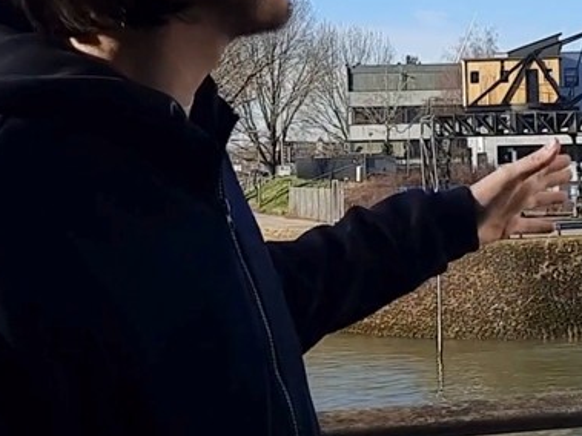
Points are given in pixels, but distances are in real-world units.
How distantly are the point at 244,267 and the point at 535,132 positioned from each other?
3099 centimetres

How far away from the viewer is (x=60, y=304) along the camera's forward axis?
884mm

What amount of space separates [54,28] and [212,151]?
0.17 metres

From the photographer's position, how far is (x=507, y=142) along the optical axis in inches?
1238

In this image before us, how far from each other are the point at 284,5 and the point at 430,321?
24.8 metres

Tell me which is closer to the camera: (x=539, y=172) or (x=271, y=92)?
(x=539, y=172)

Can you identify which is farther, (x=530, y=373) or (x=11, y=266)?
(x=530, y=373)

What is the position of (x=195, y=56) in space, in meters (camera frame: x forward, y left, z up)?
(1.11, 0.09, 0.15)

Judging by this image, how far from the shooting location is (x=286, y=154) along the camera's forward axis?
4826 cm

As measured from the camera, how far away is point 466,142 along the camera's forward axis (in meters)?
33.8

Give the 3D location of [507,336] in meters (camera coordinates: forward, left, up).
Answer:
(25.16, -4.50, -2.48)

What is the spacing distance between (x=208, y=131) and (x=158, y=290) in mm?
267

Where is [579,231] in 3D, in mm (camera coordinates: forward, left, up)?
(28475, -6859, -325)

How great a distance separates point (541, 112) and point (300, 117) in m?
18.5

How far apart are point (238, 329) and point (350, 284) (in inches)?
23.0

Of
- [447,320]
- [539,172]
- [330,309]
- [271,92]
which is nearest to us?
[330,309]

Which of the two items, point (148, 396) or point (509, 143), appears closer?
point (148, 396)

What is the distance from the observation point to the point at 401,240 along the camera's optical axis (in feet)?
5.40

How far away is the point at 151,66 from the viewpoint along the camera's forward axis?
108 cm

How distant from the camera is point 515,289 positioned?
25435 mm

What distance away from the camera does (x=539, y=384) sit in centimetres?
1974

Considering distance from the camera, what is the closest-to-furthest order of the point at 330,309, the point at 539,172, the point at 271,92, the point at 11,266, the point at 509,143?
the point at 11,266, the point at 330,309, the point at 539,172, the point at 509,143, the point at 271,92

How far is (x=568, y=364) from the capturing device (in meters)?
21.7
